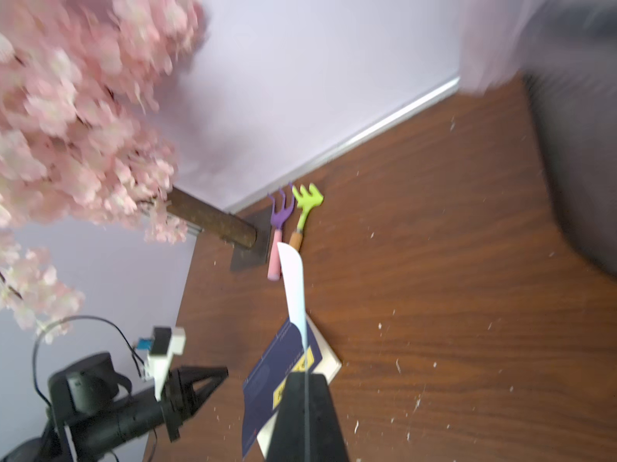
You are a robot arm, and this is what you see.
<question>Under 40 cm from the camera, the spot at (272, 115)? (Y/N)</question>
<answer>N.</answer>
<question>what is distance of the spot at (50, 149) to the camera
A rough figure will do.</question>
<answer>29 cm.</answer>
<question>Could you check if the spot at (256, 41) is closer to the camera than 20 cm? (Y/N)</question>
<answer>N.</answer>
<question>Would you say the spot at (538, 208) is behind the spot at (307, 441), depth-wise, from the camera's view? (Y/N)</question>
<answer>Y.</answer>
